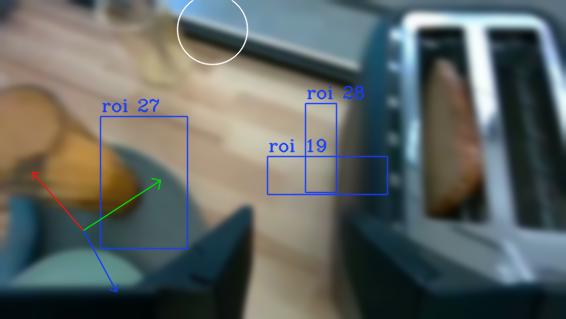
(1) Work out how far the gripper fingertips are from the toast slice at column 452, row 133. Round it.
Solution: approximately 13 cm
